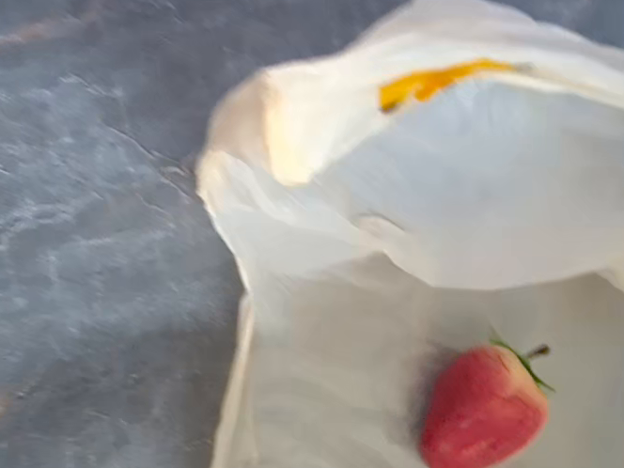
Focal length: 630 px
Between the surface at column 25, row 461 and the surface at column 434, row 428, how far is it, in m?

0.228 m

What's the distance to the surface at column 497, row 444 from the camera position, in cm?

39.5 cm

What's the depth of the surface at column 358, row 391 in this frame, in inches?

15.3 in

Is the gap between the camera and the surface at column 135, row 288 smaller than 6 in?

Nope

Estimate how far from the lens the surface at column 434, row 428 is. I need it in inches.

15.6 in

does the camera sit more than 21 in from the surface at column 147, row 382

Nope

